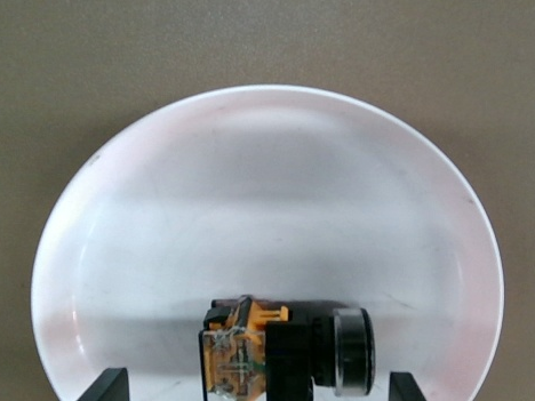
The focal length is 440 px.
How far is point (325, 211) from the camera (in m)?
0.179
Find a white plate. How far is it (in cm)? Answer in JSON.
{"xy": [266, 174], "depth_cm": 17.3}
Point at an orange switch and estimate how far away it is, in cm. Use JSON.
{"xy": [284, 354], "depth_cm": 16.7}
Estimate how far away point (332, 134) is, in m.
0.167
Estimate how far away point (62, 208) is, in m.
0.155
